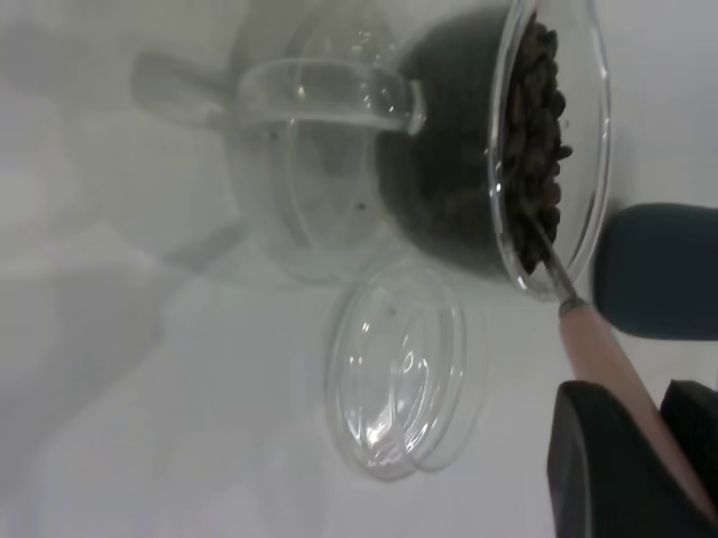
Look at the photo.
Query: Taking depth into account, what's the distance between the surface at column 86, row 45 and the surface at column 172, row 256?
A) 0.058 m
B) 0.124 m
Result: A)
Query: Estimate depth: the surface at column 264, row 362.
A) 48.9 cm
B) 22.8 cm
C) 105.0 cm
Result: B)
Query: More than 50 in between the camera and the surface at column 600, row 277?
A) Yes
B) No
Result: B)
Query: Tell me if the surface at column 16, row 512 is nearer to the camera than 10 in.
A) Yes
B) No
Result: A)
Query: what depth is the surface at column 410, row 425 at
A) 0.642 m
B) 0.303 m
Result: B)
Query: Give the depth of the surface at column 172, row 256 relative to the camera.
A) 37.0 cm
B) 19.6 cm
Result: B)
